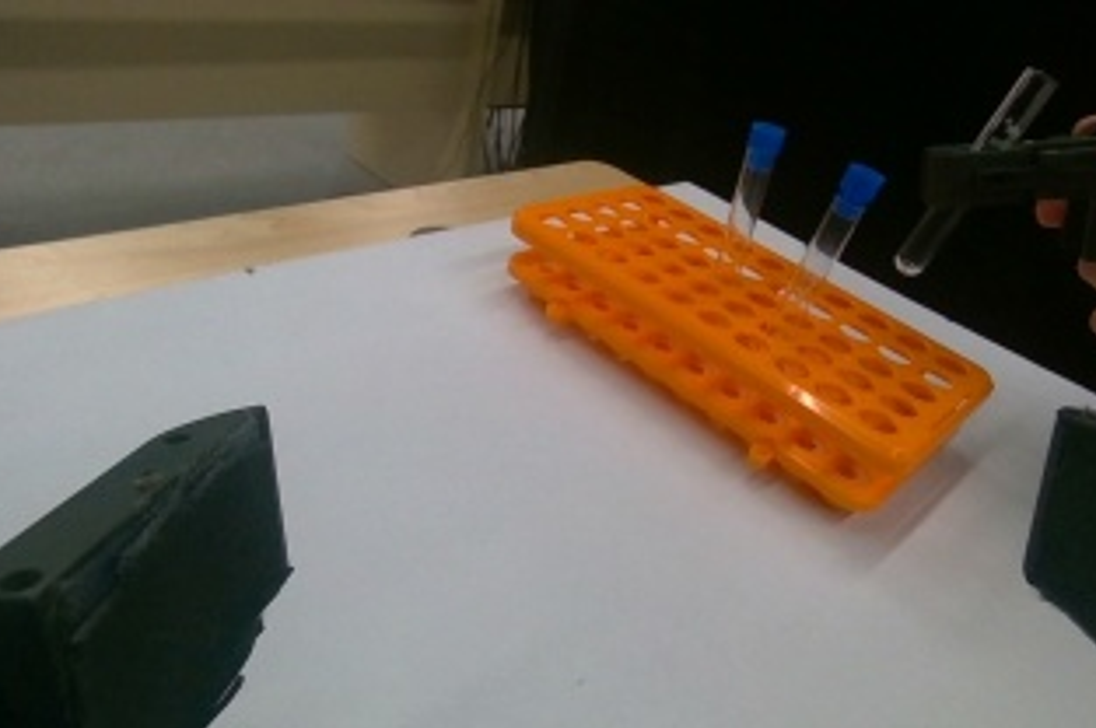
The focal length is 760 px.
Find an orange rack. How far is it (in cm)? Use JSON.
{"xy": [807, 376], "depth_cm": 34.3}
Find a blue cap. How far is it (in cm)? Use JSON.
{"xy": [859, 183], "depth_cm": 32.4}
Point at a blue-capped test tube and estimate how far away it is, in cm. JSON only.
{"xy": [768, 134], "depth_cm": 36.1}
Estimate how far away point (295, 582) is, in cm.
25.7
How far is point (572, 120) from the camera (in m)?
1.461
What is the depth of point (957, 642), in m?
0.301
